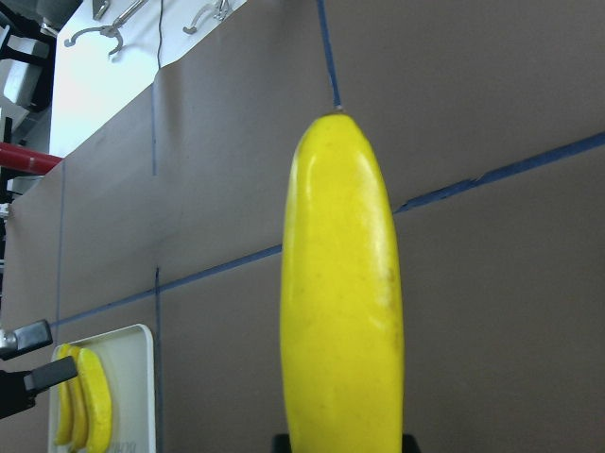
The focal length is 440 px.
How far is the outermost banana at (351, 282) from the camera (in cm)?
13.5
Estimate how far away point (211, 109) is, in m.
0.695
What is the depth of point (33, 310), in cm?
106.4
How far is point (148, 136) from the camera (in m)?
0.813
